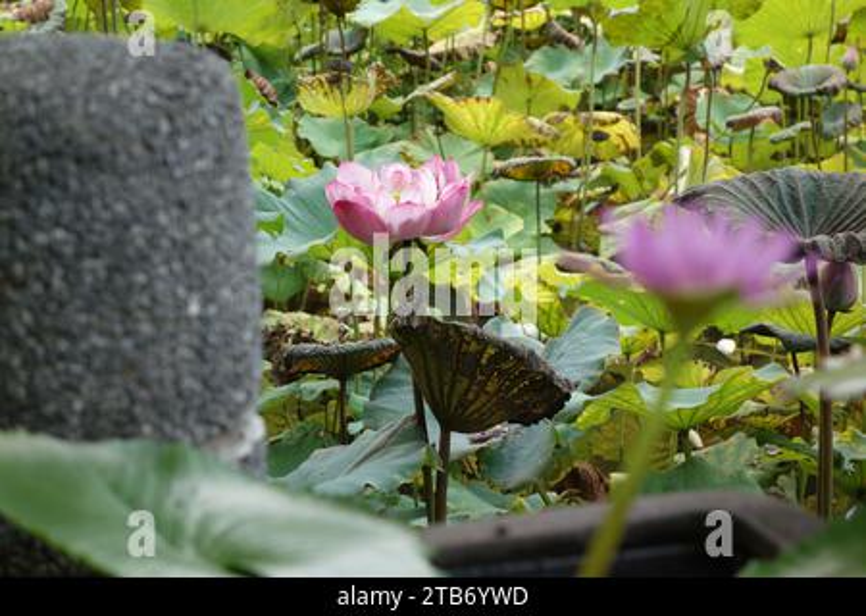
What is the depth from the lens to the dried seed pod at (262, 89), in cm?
489.1
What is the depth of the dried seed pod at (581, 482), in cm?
316.8
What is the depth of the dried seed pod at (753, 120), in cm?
494.1
